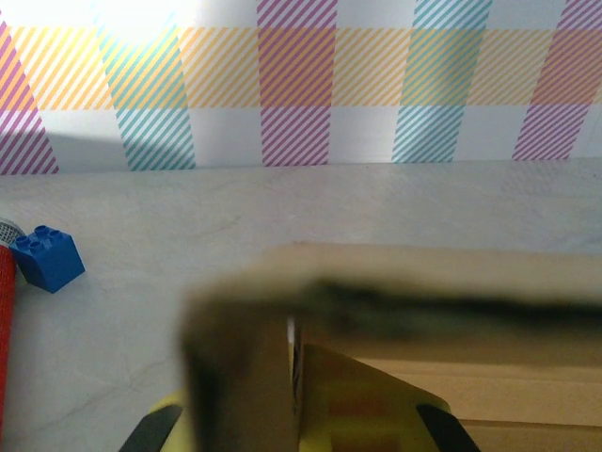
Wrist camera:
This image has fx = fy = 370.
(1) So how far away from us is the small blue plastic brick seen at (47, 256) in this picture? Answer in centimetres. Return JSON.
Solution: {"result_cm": 28.3}
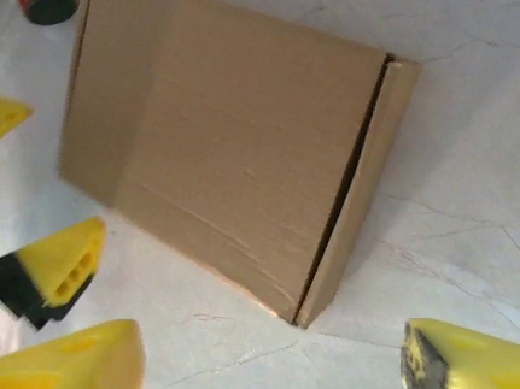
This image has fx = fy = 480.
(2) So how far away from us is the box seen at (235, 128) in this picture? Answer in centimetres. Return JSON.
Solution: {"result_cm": 23.5}
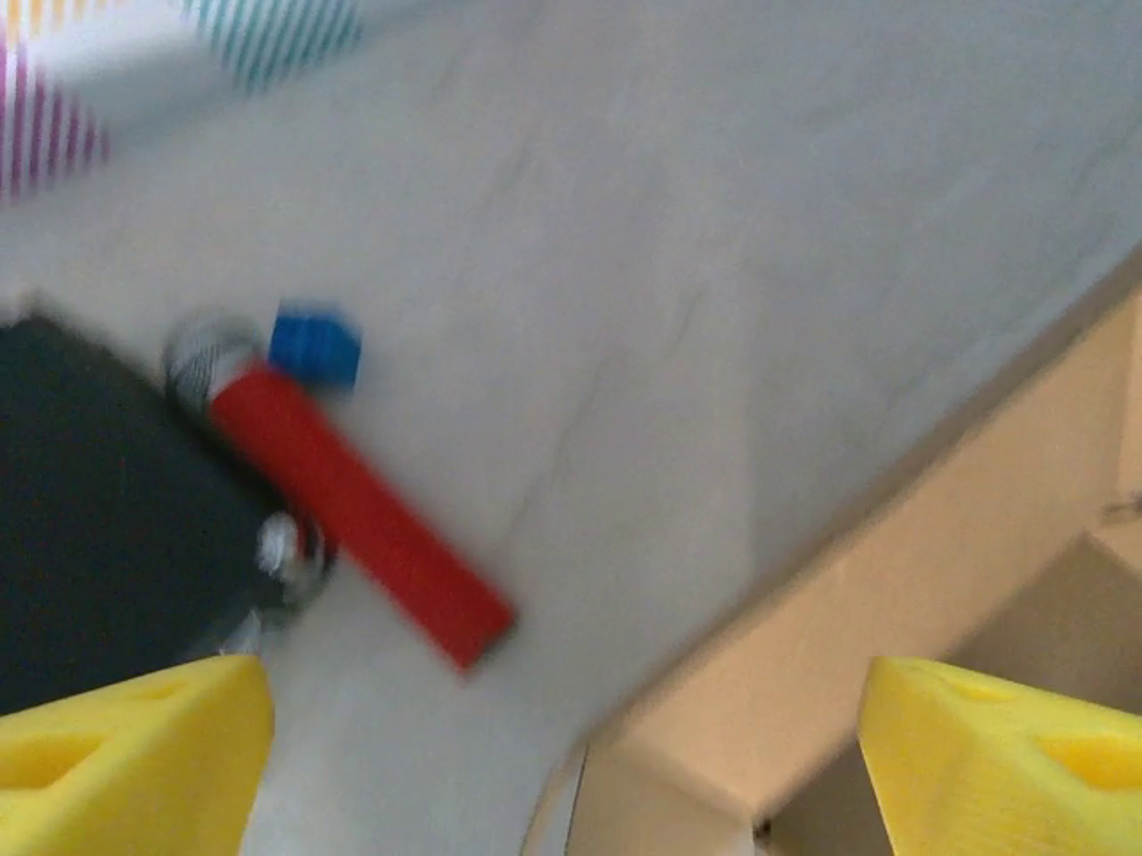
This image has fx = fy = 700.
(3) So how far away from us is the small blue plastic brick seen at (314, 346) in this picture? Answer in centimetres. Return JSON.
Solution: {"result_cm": 34.7}
